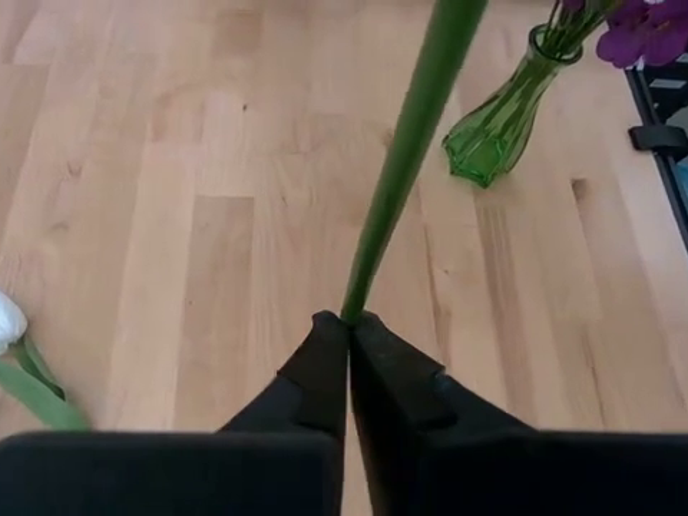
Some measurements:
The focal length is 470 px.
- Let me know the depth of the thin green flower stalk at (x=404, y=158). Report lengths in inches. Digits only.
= 3.1
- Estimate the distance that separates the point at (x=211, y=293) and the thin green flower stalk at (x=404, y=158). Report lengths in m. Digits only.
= 0.287
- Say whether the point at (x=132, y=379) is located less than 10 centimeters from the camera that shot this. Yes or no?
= no
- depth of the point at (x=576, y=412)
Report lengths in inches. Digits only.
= 13.9
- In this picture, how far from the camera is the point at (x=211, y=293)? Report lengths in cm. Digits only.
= 34.1
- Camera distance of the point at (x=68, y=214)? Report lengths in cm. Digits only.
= 34.5
